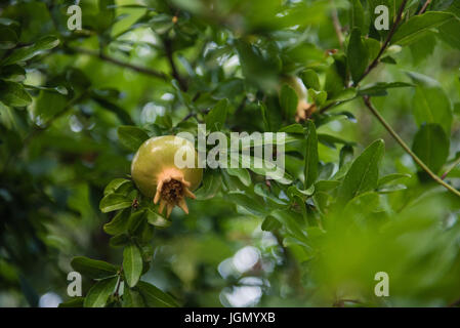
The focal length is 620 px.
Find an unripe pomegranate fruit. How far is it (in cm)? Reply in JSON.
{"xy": [166, 171], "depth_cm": 54.4}
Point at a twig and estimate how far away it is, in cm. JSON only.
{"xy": [120, 63], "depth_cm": 76.3}
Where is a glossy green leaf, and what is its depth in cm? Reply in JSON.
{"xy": [310, 156], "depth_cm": 55.3}
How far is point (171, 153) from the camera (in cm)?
54.0
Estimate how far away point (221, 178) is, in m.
0.574
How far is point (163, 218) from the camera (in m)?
0.534
